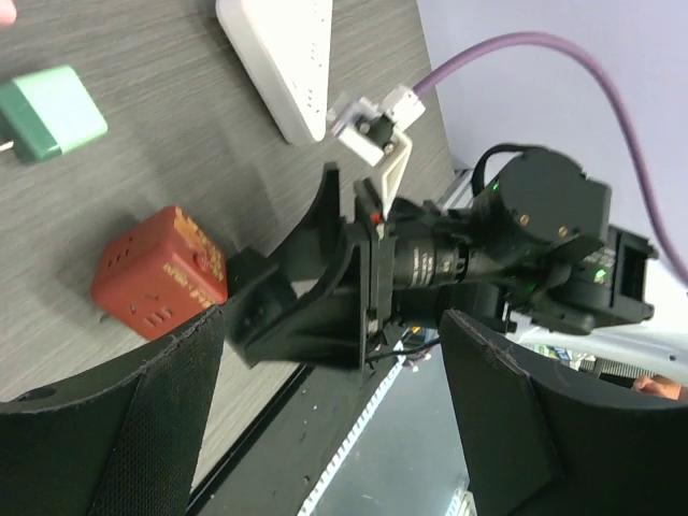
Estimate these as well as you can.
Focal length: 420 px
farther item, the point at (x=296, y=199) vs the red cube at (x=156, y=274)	The point at (x=296, y=199)
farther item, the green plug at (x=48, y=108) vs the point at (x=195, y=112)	The point at (x=195, y=112)
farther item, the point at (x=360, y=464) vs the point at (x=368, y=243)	The point at (x=360, y=464)
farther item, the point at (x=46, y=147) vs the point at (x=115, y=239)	The point at (x=115, y=239)
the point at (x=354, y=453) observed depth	50 centimetres
